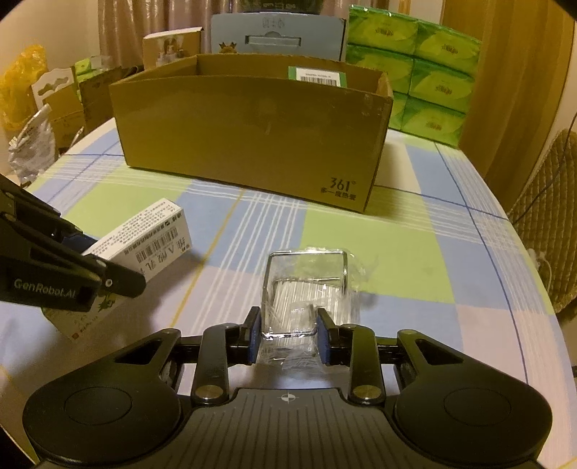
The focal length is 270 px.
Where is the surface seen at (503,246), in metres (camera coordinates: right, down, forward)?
(0.276, -0.004, 0.265)

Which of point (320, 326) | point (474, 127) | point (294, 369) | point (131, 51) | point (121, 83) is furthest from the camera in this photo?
point (131, 51)

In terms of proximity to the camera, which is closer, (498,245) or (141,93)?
(141,93)

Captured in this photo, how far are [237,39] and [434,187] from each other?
0.47 metres

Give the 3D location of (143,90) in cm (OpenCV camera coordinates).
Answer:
(-16.5, -18.2, 23.6)

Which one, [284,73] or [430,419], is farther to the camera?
[284,73]

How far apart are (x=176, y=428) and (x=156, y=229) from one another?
0.506 ft

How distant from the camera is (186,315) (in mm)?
186

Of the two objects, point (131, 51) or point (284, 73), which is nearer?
point (284, 73)

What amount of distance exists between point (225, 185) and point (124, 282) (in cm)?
18.6

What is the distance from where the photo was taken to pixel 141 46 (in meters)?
1.12

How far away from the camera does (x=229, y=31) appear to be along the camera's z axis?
40.6 cm

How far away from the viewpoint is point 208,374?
65mm

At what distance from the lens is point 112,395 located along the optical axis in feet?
0.16

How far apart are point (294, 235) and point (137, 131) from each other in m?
0.24

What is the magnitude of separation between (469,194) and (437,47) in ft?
0.94

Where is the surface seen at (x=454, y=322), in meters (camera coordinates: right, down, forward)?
(0.141, 0.061, 0.191)

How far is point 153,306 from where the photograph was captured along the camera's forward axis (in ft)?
0.61

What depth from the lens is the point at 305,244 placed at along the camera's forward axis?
24.6 centimetres

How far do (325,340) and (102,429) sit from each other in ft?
0.28

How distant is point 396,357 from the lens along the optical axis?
85mm

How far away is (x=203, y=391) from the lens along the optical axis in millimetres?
58

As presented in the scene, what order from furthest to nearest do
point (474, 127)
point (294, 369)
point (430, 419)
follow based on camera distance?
point (474, 127), point (294, 369), point (430, 419)
